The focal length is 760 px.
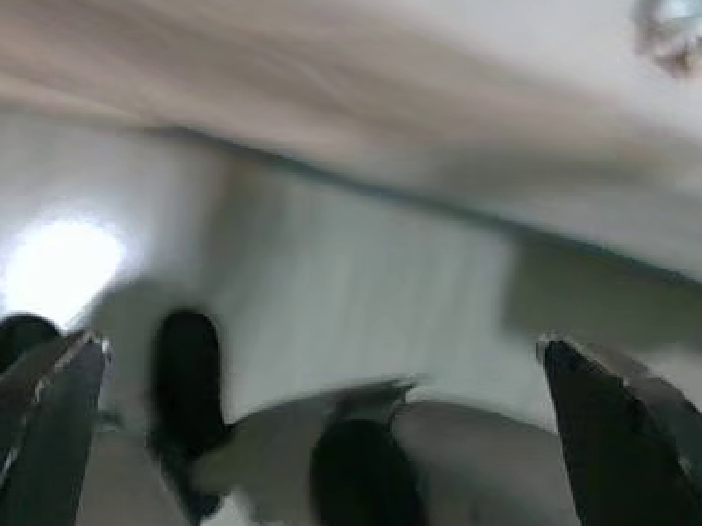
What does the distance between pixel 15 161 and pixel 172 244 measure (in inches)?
6.18

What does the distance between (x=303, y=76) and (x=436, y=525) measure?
0.221 meters

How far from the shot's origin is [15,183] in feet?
2.004

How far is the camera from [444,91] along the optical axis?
14.81 inches

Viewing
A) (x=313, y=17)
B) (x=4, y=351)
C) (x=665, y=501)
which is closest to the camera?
(x=665, y=501)

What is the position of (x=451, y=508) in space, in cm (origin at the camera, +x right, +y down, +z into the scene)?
(4.3, 10.7, 34.0)

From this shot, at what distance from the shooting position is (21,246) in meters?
0.617

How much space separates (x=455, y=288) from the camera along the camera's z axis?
2.771 feet

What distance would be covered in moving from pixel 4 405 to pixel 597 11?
316mm

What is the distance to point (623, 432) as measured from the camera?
9.4cm

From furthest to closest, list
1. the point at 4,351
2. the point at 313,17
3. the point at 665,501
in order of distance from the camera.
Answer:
the point at 4,351, the point at 313,17, the point at 665,501

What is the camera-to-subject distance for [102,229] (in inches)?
25.62

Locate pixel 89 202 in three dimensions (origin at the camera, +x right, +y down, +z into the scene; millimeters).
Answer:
(-231, -54, 644)

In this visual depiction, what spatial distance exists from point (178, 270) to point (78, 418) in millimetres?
601

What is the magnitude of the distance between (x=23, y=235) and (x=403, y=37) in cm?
42.2

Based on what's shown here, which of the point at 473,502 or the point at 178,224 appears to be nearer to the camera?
the point at 473,502

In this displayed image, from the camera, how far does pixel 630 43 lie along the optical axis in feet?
1.146

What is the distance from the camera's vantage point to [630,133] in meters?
0.405

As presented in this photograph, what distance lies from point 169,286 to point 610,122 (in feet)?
1.402

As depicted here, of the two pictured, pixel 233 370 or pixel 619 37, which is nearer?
pixel 619 37

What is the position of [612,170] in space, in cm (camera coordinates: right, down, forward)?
(14.9, -5.4, 44.8)

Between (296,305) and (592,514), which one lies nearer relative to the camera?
(592,514)

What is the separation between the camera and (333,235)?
0.773 metres
